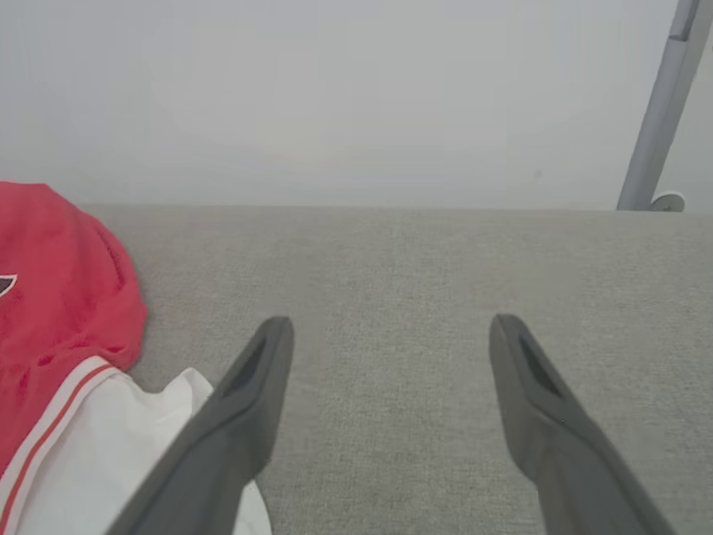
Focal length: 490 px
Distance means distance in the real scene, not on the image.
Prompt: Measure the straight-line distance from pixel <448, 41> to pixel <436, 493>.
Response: About 429 mm.

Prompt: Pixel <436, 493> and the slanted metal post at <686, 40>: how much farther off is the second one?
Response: About 292 mm.

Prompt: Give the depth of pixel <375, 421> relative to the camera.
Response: About 250 mm.

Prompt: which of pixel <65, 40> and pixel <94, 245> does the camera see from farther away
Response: Pixel <65, 40>.

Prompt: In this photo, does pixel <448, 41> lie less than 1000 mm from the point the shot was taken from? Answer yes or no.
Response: Yes.

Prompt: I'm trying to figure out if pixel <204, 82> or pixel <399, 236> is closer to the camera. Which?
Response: Pixel <399, 236>.

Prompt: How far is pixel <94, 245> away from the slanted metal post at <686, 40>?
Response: About 622 mm.

